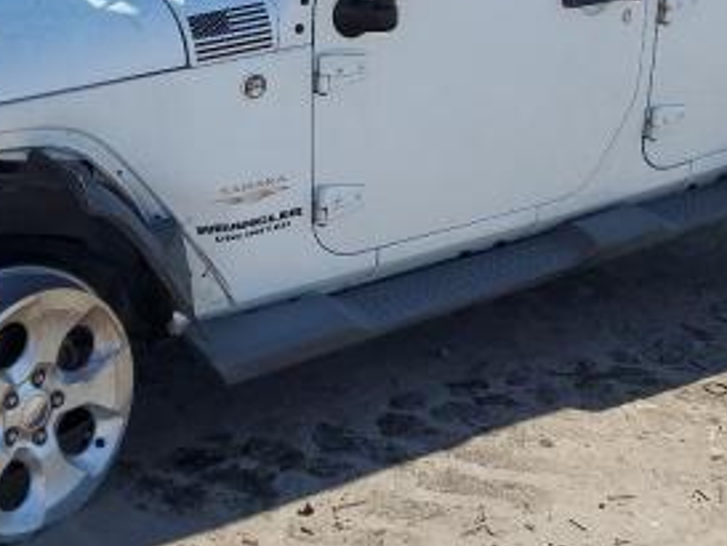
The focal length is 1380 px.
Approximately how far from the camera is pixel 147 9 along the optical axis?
11.2 ft

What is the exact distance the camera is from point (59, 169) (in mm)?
3295

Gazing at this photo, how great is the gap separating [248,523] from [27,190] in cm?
108

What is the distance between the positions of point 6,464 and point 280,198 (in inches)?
39.1

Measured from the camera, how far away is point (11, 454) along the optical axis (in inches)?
137

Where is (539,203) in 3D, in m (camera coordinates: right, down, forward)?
(0.54, -0.22, 4.33)

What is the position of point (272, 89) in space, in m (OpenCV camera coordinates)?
(-0.24, -0.48, 3.58)

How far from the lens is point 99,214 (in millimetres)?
3271

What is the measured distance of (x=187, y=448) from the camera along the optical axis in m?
4.05

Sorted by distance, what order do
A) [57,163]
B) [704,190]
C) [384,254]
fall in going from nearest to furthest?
[57,163], [384,254], [704,190]

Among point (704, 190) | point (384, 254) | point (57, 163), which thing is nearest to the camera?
point (57, 163)

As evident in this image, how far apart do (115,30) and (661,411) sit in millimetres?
2129

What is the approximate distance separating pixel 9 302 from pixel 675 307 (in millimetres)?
2718

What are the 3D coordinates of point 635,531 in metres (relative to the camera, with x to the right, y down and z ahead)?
(0.71, 0.67, 3.79)

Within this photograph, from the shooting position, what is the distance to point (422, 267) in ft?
13.7

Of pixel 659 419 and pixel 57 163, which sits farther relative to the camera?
pixel 659 419

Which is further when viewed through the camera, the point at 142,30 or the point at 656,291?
the point at 656,291

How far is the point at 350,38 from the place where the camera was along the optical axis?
3644mm

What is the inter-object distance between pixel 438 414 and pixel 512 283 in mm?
469

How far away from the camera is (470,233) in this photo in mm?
4199

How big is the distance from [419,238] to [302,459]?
0.72 metres

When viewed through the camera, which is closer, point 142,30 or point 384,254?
point 142,30

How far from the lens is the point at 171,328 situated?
3.77 meters
